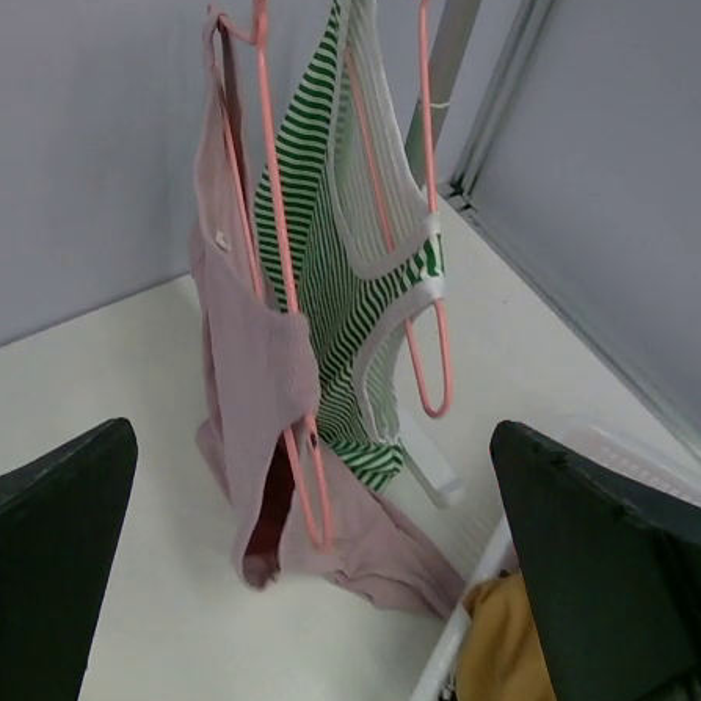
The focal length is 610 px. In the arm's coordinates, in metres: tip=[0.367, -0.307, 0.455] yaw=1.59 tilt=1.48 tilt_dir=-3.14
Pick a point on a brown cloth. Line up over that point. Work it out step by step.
Brown cloth: pixel (504, 684)
Where the gripper would land: (239, 685)
Offset right in the picture: about 0.175 m
Offset up in the picture: about -0.011 m
Picture right, in the arm's axes = (cos(yaw), sin(yaw)) = (cos(1.59), sin(1.59)) = (-0.019, 1.000)
Picture up, in the arm's axes = (-sin(yaw), cos(yaw)) = (-1.000, -0.019)
Move = offset right * picture right + offset up * picture up = 0.175 * (-0.019, 1.000) + (-0.011) * (-1.000, -0.019) = (0.008, 0.175) m
Target = tip + move = (0.367, -0.307) + (0.008, 0.175) = (0.375, -0.132) m
Length of the move = sqrt(0.008^2 + 0.175^2) = 0.175 m
Already lined up (within 0.02 m)? 0.175 >= 0.02, so no
